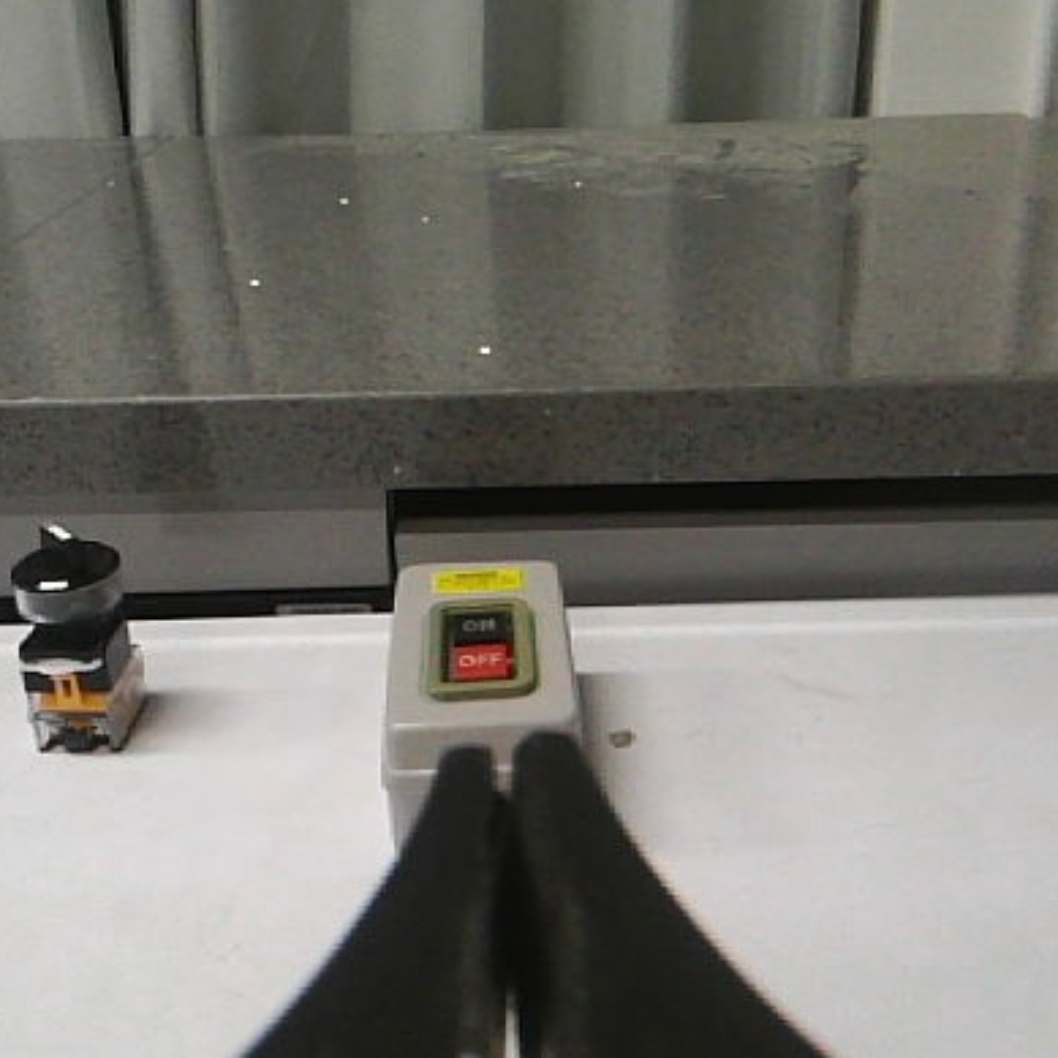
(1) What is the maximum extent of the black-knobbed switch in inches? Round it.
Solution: About 3 inches.
